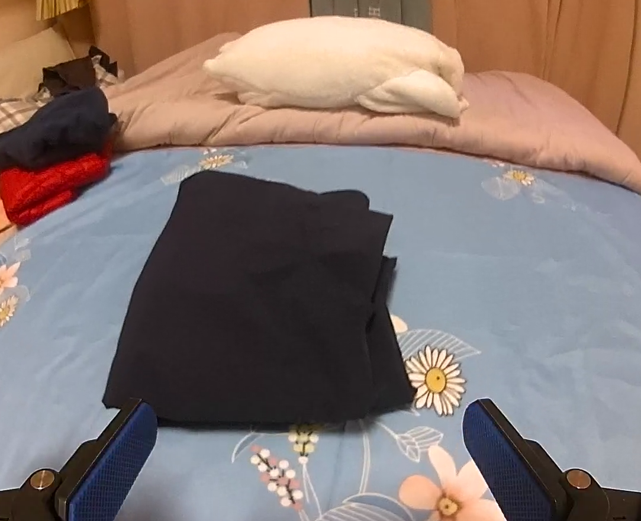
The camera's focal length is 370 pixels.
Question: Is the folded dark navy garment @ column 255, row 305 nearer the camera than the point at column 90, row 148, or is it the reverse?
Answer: the folded dark navy garment @ column 255, row 305

